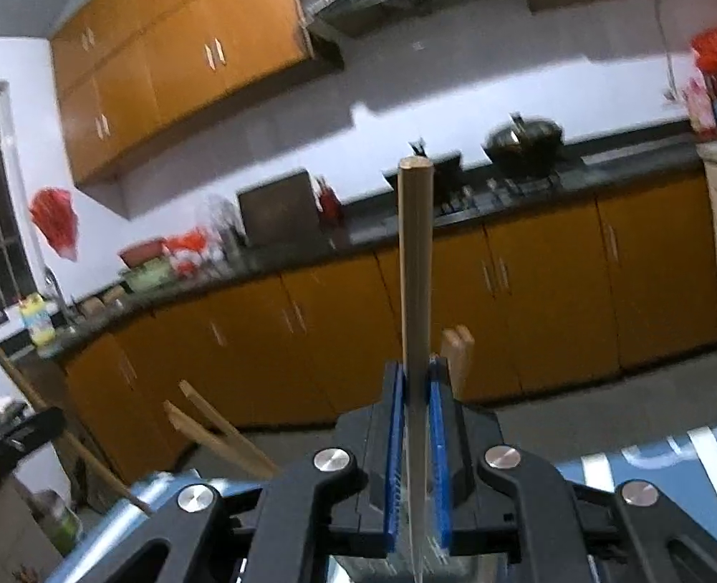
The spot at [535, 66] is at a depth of 1.6 m.
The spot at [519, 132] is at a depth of 1.4 m.
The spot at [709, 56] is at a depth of 1.2 m.
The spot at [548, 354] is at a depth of 1.5 m.
